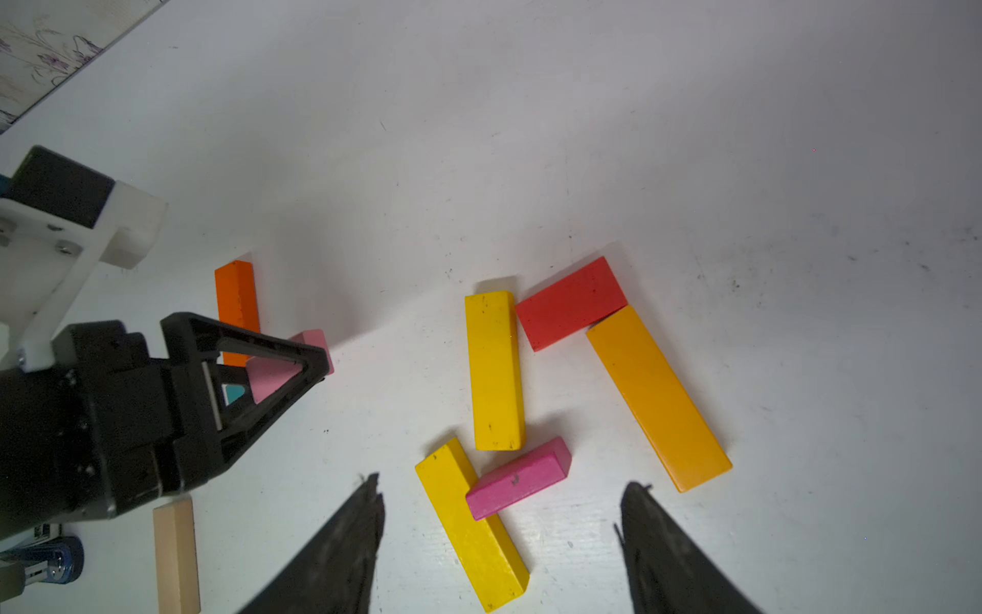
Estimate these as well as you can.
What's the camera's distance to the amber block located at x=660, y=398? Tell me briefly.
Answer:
That's 0.184 meters.
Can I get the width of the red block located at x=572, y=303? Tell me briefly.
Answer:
0.030 meters
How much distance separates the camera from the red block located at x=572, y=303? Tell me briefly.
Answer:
About 0.202 meters.
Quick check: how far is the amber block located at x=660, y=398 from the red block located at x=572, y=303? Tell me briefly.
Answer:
Approximately 0.066 meters.
